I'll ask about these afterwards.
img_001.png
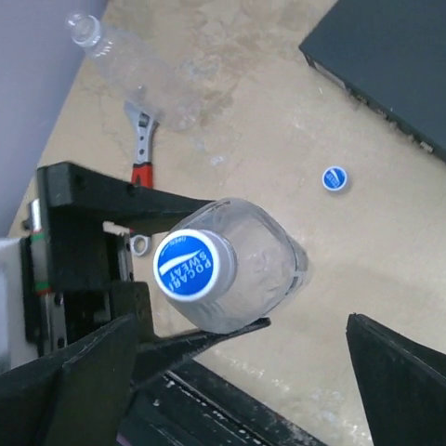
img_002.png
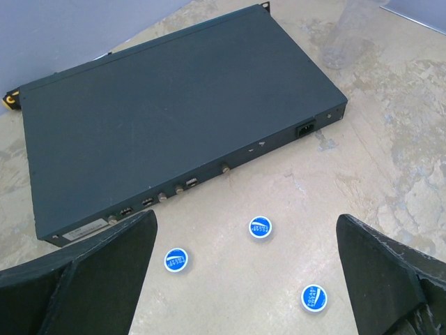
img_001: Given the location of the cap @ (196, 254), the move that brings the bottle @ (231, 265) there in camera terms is 13 mm to the left, 5 mm up and 8 mm back.
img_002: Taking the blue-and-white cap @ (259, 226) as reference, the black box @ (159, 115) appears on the left side in the photo.
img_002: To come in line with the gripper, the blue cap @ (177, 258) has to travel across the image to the right.
